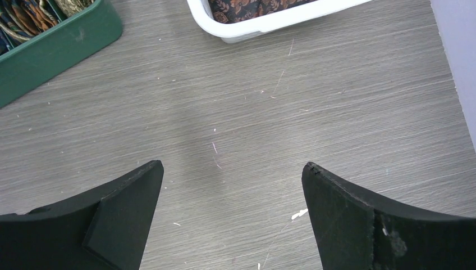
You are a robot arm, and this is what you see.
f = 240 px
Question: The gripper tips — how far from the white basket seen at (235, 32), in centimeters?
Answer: About 15.9 cm

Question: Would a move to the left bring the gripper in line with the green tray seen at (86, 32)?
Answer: Yes

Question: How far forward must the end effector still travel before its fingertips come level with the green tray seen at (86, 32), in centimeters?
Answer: About 19.9 cm

